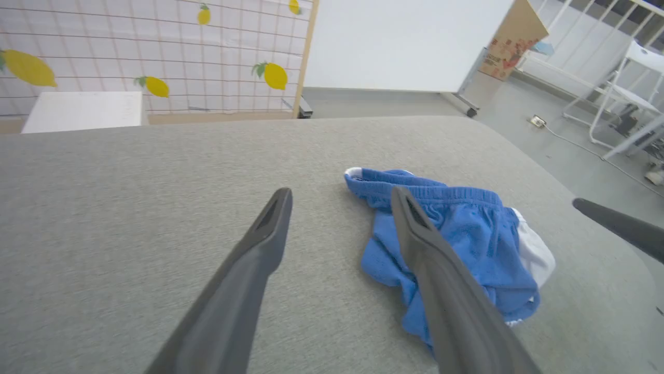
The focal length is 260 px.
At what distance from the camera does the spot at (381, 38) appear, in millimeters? 1089
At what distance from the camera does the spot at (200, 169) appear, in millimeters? 261
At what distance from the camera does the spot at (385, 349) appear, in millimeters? 185
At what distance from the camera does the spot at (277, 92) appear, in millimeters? 857
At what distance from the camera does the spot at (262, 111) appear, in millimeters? 884
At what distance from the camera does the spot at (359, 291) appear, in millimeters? 210
